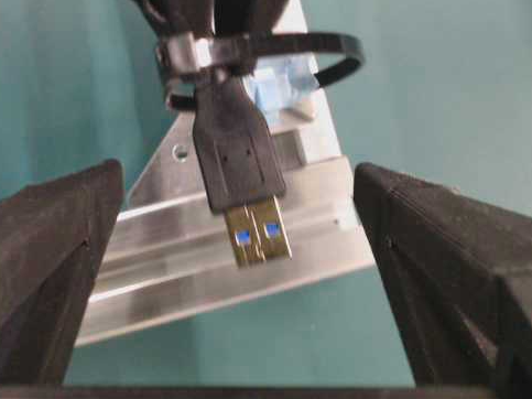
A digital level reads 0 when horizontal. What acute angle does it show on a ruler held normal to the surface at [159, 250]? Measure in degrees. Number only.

65

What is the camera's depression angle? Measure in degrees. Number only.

83

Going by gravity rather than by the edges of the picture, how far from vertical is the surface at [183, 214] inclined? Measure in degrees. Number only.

87

